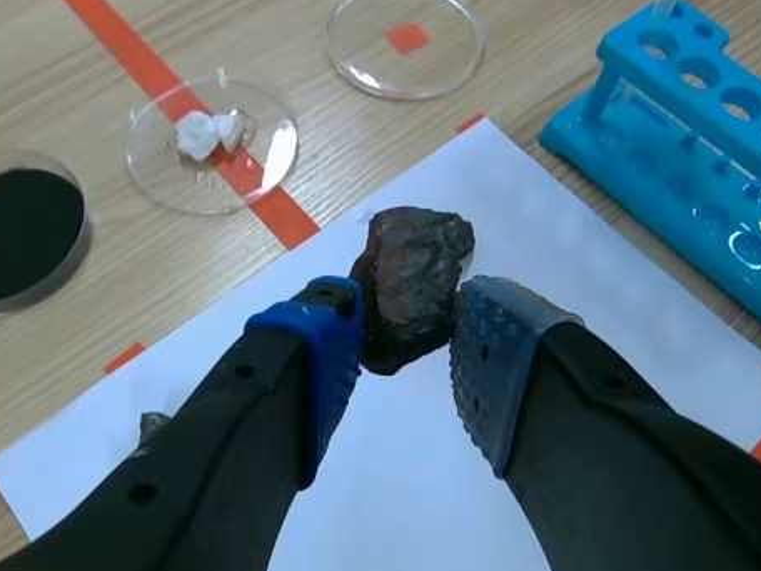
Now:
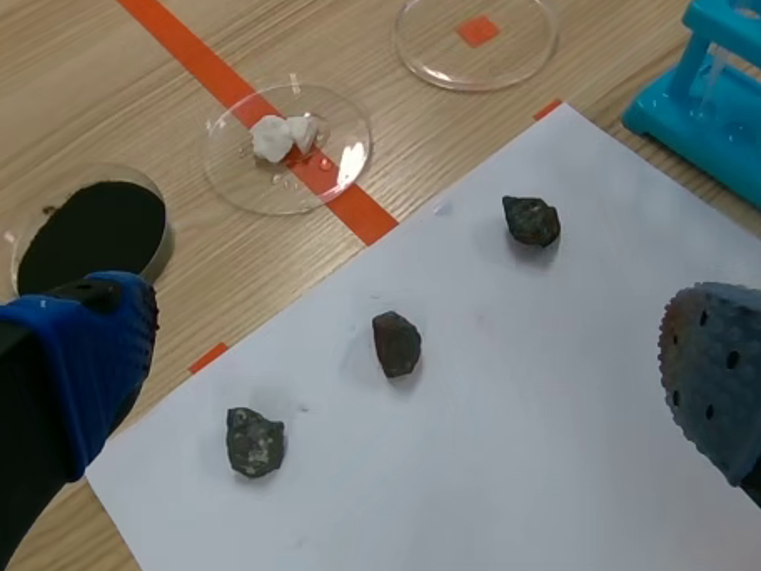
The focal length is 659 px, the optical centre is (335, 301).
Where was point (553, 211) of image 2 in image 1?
[468, 226]
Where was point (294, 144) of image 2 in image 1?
[220, 142]
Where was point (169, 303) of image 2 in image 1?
[85, 299]
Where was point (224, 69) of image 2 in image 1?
[151, 57]
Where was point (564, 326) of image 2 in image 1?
hidden
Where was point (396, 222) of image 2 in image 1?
[318, 228]
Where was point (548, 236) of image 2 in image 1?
[462, 250]
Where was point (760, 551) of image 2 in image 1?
hidden
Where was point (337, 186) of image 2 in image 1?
[262, 187]
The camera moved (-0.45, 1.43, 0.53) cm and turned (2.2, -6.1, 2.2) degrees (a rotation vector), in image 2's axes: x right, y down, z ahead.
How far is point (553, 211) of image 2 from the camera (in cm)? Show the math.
In image 1: (468, 226)
Lens distortion: small
With the camera's turn undone = (468, 226) rotated by (-2.2, 6.1, -2.2) degrees = (540, 243)
Disparity in y = 243 - 211 = 32 px
Pixels from centre = 243 - 301 = -58 px
Depth = (focal length · move down - pixels from centre · move ahead) / disparity = (659 · 1.43 - (-58) · 0.53) / 32 = (942.37 - (-30.74)) / 32 = 973.11 / 32 = 30.4 cm
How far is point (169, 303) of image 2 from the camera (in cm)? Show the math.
In image 1: (85, 299)
Lens distortion: small
With the camera's turn undone = (85, 299) rotated by (-2.2, 6.1, -2.2) degrees = (163, 332)
Disparity in y = 332 - 303 = 29 px
Pixels from centre = 332 - 301 = 31 px
Depth = (focal length · move down - pixels from centre · move ahead) / disparity = (659 · 1.43 - 31 · 0.53) / 29 = (942.37 - 16.43) / 29 = 925.94 / 29 = 31.9 cm
